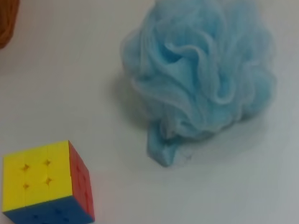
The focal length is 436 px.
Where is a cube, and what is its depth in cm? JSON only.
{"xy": [45, 187], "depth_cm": 28.5}
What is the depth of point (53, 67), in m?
0.423
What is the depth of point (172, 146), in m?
0.355
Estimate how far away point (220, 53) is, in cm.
30.7
